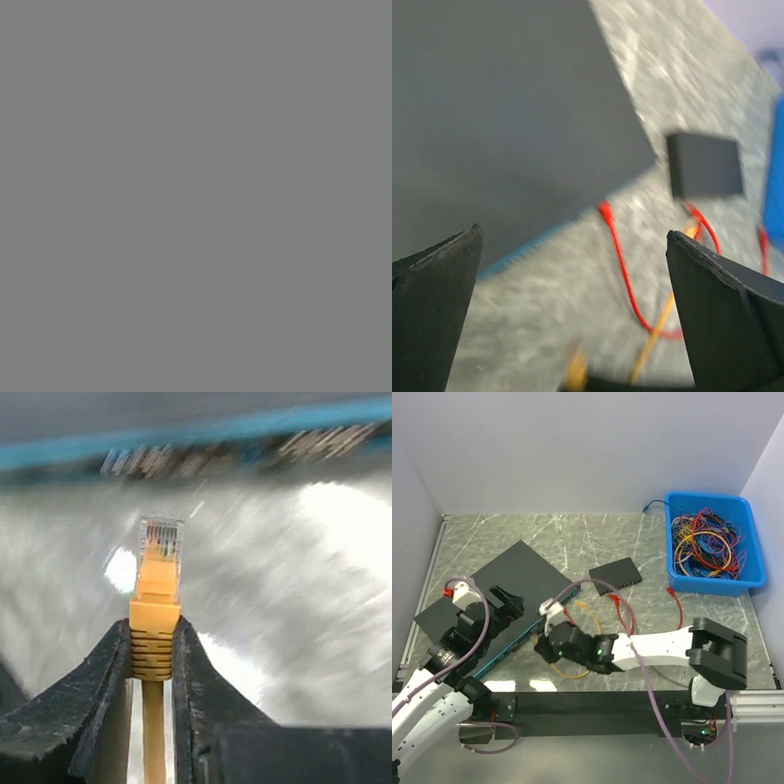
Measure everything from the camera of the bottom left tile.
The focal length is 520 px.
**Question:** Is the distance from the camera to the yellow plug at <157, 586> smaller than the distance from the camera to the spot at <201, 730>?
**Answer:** no

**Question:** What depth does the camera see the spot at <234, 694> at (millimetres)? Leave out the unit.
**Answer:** 94

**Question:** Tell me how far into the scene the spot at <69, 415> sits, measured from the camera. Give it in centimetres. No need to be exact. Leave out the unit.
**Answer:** 23

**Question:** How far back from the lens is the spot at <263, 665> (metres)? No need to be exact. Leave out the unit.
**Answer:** 0.24

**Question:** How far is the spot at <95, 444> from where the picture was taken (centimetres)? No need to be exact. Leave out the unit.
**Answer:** 23

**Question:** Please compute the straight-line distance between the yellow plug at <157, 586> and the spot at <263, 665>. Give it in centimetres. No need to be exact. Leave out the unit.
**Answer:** 11

